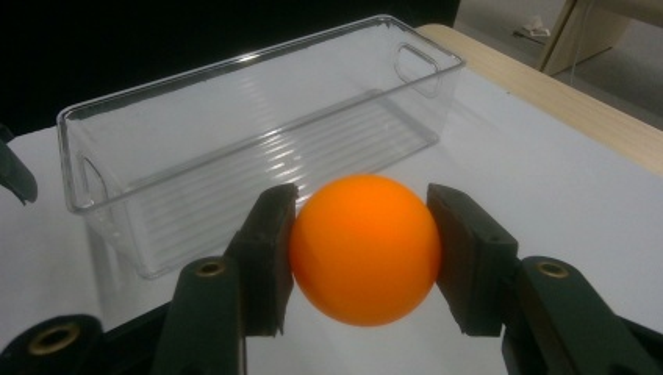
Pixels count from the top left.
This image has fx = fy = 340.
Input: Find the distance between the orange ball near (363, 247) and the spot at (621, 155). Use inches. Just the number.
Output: 12.6
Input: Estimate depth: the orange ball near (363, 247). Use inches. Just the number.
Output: 2.7
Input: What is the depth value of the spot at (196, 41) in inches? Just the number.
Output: 40.6
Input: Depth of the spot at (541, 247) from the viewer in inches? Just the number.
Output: 8.9
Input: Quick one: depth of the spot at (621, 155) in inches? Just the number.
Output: 11.1
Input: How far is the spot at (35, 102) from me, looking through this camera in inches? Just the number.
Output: 36.0
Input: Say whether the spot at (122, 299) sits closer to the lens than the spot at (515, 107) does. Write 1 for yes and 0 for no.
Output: 1
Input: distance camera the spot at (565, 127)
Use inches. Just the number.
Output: 12.1
